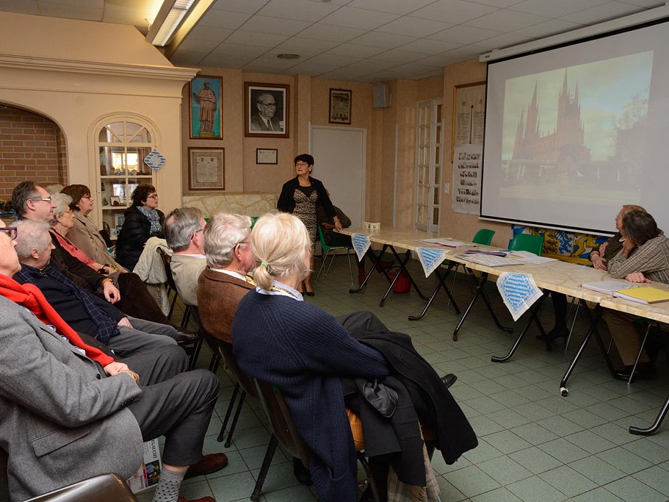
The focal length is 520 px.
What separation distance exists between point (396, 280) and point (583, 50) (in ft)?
10.4

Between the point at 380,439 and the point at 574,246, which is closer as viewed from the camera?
the point at 380,439

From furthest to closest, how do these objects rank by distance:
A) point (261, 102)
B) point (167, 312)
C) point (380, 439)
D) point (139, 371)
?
point (261, 102) > point (167, 312) > point (139, 371) > point (380, 439)

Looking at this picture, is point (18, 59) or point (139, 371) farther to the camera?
point (18, 59)

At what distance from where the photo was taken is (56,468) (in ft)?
5.57

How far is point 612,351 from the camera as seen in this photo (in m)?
4.45

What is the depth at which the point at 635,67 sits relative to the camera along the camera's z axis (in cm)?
503

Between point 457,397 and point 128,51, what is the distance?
555cm

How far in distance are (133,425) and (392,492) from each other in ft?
3.34

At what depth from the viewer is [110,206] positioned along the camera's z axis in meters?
6.55

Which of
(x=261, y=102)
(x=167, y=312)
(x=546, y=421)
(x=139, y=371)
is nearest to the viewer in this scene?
(x=139, y=371)

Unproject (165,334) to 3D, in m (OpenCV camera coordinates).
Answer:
(-1.05, 0.52, 3.25)

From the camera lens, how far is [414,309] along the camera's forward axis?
18.8ft

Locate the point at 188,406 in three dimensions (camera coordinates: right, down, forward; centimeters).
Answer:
(-59, 63, 212)

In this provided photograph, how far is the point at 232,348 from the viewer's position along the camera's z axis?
215cm

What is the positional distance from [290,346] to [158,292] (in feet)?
8.60

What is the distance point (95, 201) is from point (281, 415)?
531 centimetres

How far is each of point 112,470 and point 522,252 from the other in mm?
3962

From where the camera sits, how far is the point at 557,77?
583cm

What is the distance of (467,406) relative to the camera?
3347 millimetres

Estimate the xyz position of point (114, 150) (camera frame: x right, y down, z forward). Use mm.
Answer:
(-2733, -1248, 6494)

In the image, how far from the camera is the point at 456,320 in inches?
209
